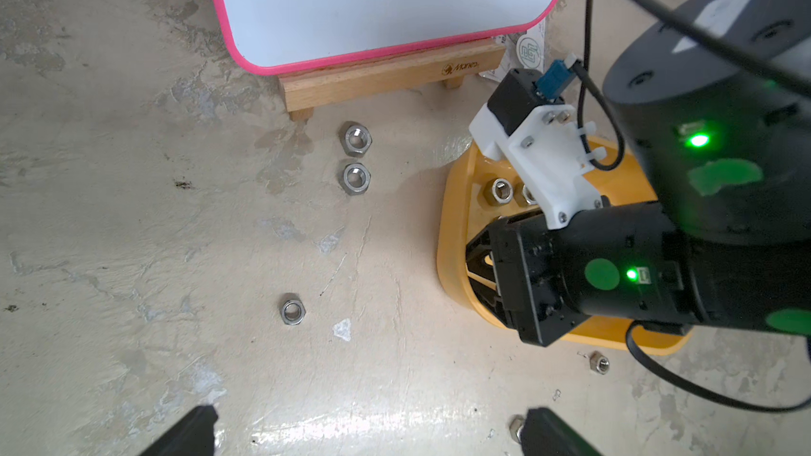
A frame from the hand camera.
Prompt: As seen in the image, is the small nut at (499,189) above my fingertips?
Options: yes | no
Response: yes

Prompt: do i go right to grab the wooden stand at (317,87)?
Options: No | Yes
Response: No

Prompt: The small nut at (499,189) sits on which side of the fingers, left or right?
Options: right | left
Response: right

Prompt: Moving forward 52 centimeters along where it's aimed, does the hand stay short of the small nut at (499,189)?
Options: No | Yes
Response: No

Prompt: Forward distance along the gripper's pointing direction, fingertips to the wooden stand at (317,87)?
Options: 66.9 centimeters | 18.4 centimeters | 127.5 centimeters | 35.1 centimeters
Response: 18.4 centimeters

